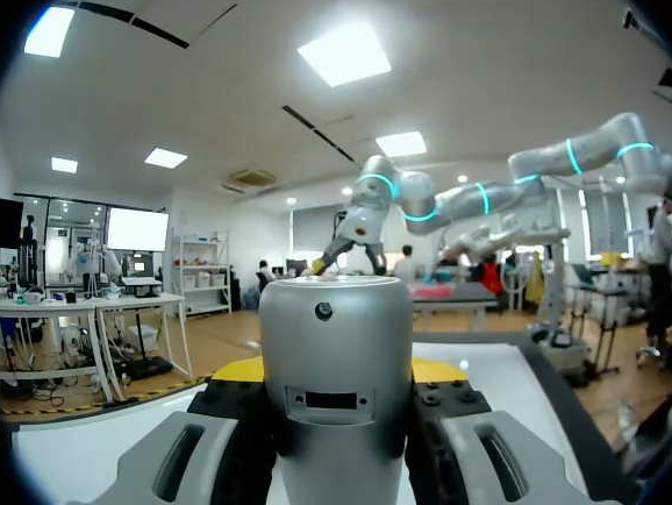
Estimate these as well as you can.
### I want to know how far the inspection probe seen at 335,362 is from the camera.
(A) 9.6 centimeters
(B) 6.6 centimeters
(B) 6.6 centimeters

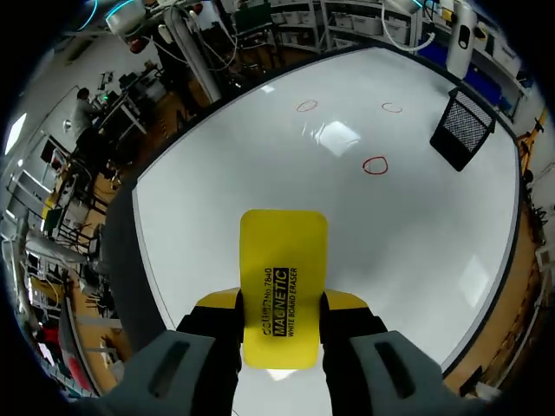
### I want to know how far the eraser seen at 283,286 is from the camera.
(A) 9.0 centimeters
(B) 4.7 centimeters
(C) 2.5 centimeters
(A) 9.0 centimeters

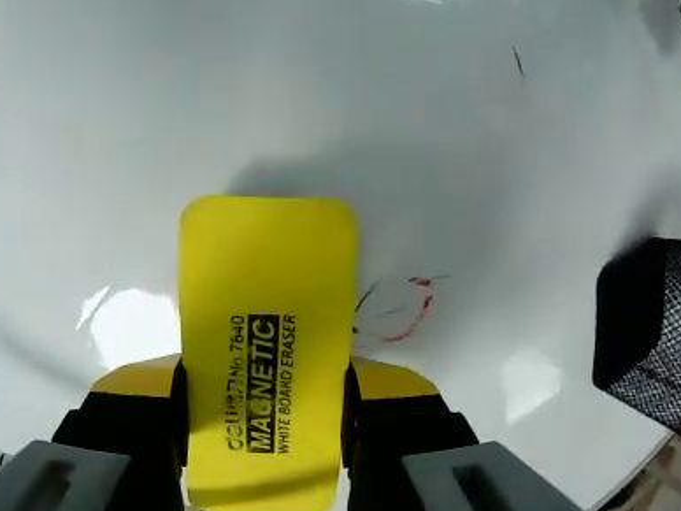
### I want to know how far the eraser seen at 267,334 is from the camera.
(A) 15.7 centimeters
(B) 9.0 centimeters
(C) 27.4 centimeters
(B) 9.0 centimeters

